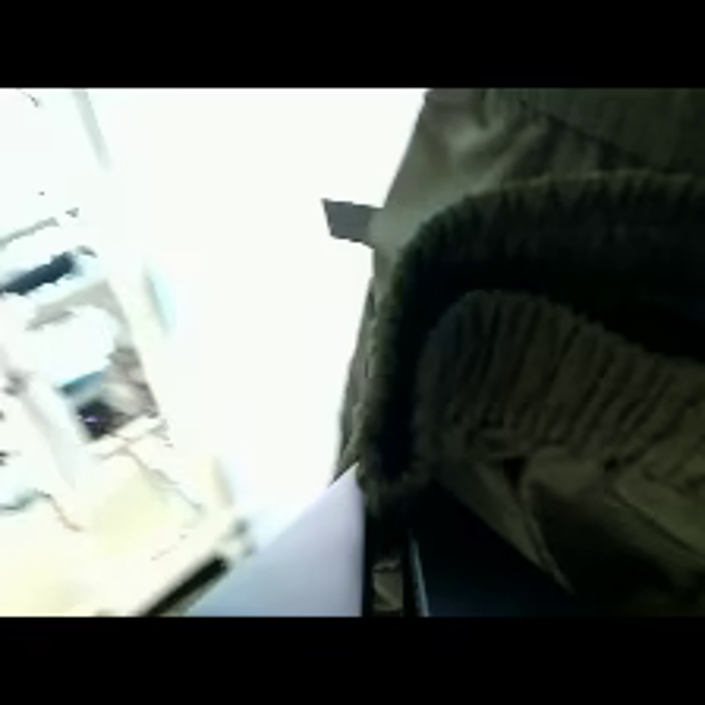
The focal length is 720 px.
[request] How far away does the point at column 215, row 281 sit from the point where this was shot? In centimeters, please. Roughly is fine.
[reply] That's 56 centimeters.
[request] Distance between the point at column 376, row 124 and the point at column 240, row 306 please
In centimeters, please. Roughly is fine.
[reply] That's roughly 23 centimeters.
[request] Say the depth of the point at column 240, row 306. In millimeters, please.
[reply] About 547 millimeters from the camera.
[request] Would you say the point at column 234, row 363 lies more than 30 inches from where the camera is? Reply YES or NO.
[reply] NO
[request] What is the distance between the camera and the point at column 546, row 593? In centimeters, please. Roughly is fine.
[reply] 10 centimeters.
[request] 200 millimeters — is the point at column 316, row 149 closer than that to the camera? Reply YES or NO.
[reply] NO
